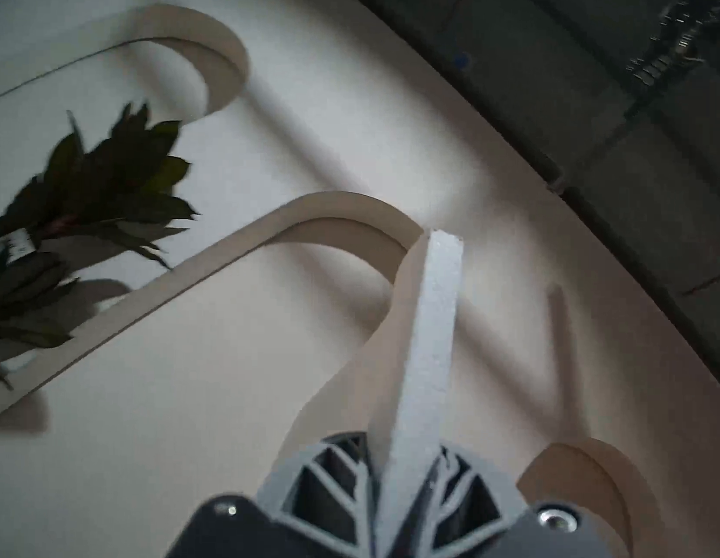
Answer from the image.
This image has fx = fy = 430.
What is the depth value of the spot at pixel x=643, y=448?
The depth is 1.539 m.
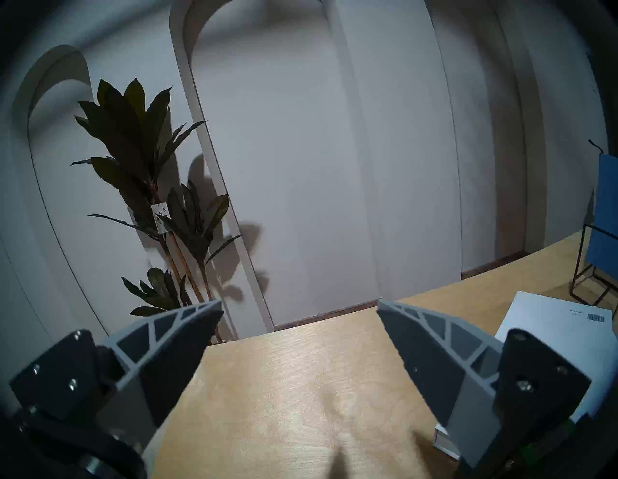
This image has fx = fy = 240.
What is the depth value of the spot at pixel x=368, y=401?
The depth is 0.292 m.
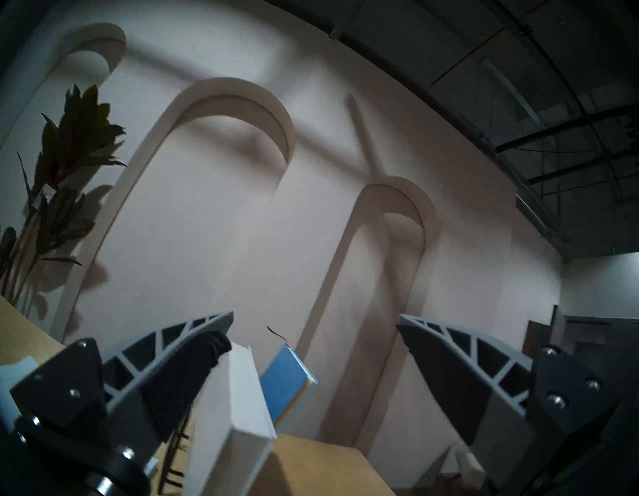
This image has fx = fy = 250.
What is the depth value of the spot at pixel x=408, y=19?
The depth is 2.473 m.
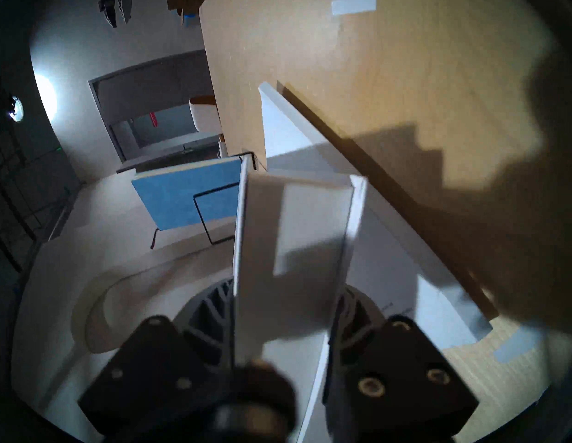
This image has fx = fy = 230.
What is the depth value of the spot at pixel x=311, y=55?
The depth is 0.176 m.
